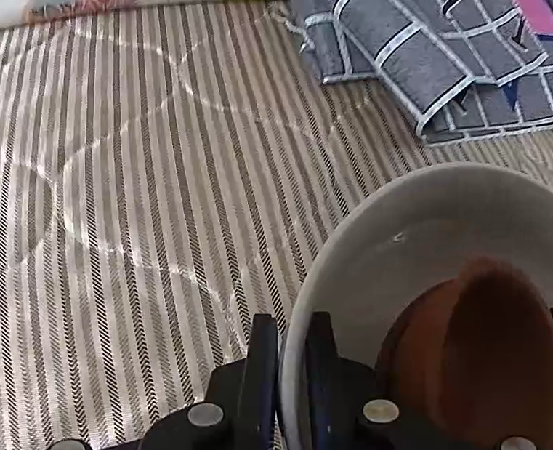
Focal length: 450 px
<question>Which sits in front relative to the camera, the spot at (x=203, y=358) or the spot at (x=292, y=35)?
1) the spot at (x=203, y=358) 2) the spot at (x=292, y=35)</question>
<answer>1)</answer>
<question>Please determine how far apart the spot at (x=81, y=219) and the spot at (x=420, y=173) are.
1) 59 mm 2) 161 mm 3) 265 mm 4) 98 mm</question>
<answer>2)</answer>
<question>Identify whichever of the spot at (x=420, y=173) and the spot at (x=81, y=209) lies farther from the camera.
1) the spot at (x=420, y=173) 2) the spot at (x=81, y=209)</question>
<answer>2)</answer>
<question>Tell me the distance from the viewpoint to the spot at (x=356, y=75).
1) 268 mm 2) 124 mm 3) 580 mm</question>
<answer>1)</answer>
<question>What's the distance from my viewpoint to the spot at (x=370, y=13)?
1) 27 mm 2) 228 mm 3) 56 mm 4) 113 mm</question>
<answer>2)</answer>
